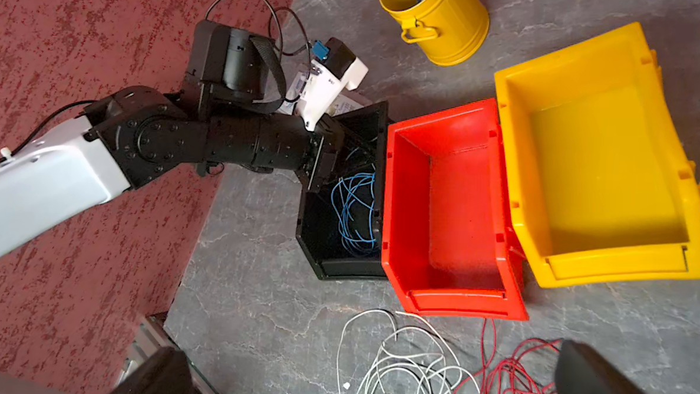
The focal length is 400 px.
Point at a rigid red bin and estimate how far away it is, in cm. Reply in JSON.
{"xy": [450, 245], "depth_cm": 43.1}
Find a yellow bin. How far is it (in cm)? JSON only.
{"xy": [446, 24], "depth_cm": 45.4}
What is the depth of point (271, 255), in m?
0.597
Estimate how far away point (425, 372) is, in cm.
40.2
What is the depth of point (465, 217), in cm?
43.1
